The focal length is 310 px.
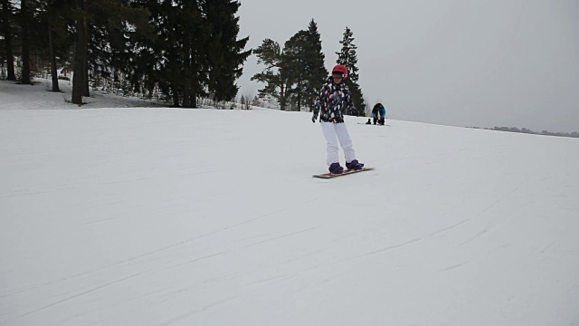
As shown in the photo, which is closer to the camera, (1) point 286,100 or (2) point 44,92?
(2) point 44,92

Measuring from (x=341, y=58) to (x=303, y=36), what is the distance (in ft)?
24.8

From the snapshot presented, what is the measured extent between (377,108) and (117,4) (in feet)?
50.2

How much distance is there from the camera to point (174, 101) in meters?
24.9

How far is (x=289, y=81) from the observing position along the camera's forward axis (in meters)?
39.3

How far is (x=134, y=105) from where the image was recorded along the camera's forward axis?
73.7ft

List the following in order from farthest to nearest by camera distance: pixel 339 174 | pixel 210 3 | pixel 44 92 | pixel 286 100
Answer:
pixel 286 100 > pixel 210 3 > pixel 44 92 > pixel 339 174

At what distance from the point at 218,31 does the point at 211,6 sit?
177 cm

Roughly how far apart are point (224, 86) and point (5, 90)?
1370 cm

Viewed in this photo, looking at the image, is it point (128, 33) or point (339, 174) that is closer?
point (339, 174)

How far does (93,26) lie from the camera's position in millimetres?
22656

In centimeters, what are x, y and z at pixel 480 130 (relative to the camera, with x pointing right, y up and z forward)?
(1032, 173, 1692)

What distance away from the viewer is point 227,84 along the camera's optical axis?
987 inches

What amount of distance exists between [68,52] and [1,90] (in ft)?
28.1

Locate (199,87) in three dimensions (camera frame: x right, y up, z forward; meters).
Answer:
(-6.80, 5.71, 23.70)

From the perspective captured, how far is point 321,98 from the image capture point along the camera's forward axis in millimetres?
6078

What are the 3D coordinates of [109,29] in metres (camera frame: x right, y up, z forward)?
(-11.12, 8.26, 19.42)

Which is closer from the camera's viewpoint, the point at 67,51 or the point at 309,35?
the point at 67,51

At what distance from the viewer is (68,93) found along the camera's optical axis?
2138 cm

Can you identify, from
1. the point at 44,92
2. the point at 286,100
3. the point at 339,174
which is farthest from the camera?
the point at 286,100

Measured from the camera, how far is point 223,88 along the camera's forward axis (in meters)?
24.9

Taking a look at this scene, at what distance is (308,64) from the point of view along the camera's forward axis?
42438 mm

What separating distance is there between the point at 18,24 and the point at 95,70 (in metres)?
5.39
